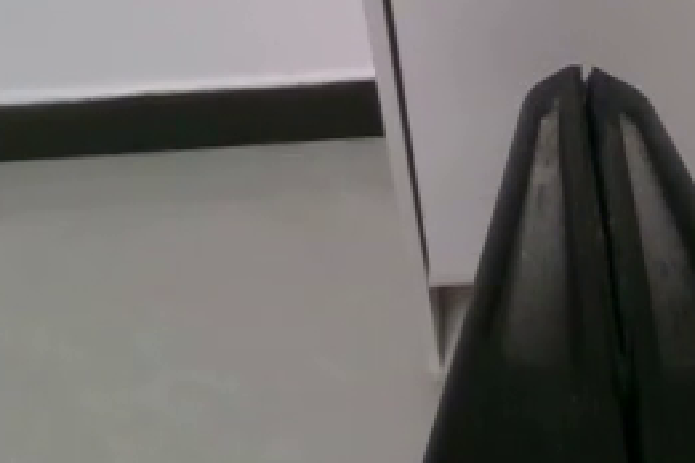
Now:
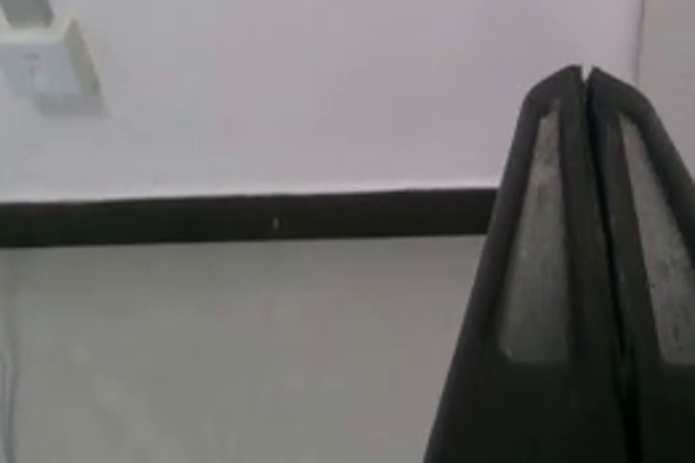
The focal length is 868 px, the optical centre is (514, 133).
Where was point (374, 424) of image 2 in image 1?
[71, 392]
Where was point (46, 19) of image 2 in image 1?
out of view
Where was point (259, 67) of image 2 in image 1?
out of view
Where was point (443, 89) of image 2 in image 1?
out of view
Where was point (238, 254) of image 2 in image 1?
out of view
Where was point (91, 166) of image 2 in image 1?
out of view
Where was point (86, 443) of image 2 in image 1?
out of view
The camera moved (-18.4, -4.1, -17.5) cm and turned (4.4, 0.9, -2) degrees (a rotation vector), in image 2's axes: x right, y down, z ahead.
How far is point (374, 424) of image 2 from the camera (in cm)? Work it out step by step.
Match in image 1: (71, 392)
Lens distortion: small
Corrected for the turn = (71, 392) rotated by (-4.4, -0.9, 2) degrees = (32, 452)
Disparity in x = 32 - 374 = -342 px
Pixels from centre = 32 - 514 = -482 px
Depth = (focal length * move right - pixels from centre * move ahead) / disparity = (868 * (-18.4) - (-482) * (-17.5)) / (-342) = (-15971.2 - 8435) / (-342) = -24406.2 / (-342) = 71.4 cm
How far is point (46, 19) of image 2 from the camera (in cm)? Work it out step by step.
Match in image 1: out of view, so can't triangulate
Depth by eye ≈ 65.7 cm
